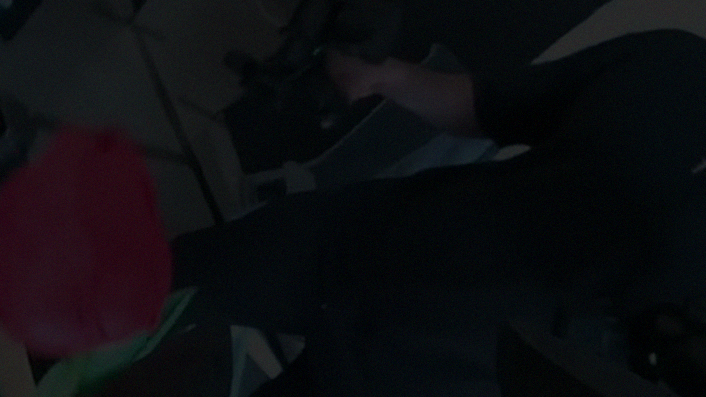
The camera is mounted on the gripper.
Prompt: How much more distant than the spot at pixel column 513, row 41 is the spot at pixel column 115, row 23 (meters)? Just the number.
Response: 0.52

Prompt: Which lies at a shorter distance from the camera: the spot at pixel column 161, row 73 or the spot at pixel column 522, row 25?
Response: spot at pixel column 522, row 25

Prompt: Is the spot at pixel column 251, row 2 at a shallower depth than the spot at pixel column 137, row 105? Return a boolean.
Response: false

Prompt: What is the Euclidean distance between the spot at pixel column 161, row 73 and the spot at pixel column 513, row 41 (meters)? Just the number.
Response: 1.58

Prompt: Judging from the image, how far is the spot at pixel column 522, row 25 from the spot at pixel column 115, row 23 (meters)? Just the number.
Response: 1.78

